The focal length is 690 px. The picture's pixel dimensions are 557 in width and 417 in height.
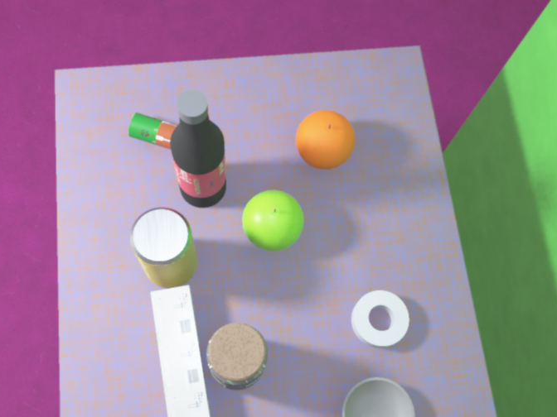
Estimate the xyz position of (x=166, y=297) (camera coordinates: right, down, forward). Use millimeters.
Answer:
(-131, 104, 805)

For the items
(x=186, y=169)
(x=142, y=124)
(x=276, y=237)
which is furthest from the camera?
(x=142, y=124)

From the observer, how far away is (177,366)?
78.1 cm

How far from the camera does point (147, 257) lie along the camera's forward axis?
73.4cm

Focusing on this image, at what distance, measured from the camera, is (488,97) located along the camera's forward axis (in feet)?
3.825

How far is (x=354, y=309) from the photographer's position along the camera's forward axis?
84.1cm

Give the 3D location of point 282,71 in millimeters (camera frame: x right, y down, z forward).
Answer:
(5, -191, 955)

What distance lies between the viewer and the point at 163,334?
0.791 m

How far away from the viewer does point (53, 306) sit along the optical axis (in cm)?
145.6

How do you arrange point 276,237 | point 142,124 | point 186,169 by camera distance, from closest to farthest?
point 186,169 < point 276,237 < point 142,124

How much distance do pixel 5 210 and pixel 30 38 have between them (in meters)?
0.437

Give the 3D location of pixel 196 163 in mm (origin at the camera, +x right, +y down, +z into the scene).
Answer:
(-90, -49, 749)

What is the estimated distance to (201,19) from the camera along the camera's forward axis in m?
1.705

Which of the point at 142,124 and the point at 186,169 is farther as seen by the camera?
the point at 142,124

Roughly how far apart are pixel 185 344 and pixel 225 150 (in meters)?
0.267

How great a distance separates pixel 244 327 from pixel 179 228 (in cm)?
12.8

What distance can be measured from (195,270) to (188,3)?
105.5cm

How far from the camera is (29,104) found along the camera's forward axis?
1.603m

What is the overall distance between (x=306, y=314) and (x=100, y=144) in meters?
0.348

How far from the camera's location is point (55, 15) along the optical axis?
168.4 centimetres

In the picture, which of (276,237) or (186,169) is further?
(276,237)

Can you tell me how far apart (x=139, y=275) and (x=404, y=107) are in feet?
1.387
